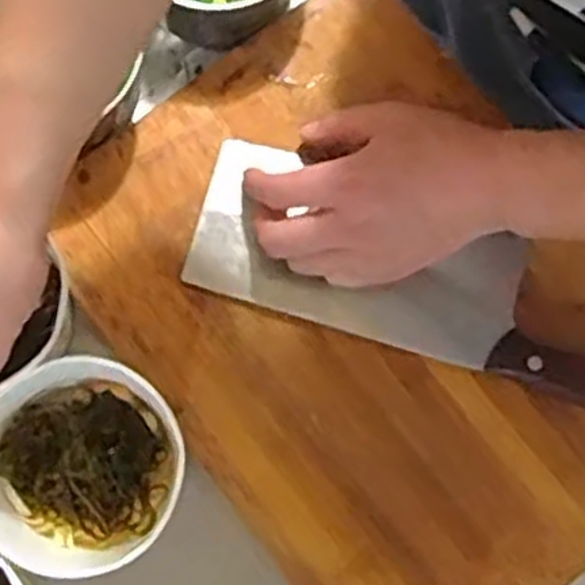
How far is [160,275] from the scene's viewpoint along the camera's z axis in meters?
0.596

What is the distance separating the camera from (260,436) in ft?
1.903

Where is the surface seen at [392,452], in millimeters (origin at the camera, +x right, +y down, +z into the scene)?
(61, 99, 583)

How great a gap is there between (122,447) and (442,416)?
200 millimetres

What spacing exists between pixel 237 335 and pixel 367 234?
11.1 centimetres

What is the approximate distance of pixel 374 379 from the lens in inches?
23.37

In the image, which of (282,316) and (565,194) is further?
(282,316)

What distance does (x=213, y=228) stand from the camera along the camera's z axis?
603 mm

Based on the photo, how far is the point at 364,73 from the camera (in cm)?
64.2

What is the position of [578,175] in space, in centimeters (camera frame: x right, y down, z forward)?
(15.3, -6.3, 50.7)

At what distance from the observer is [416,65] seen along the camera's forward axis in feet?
2.129

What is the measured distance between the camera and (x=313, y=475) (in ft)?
1.886

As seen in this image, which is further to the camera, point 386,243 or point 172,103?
point 172,103

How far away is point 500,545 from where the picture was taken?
0.584 metres

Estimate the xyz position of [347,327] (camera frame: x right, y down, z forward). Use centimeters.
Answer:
(3.5, 2.2, 59.9)

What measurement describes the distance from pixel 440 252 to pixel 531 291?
0.071m

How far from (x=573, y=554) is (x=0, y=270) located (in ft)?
1.256

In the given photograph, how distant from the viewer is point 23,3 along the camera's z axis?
368 millimetres

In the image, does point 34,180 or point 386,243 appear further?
point 386,243

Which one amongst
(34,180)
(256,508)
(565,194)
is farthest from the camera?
(256,508)

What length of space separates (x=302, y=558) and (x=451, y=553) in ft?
0.306

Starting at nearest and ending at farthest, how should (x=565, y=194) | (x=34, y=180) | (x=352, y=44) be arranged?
(x=34, y=180) → (x=565, y=194) → (x=352, y=44)

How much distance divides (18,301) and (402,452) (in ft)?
0.859
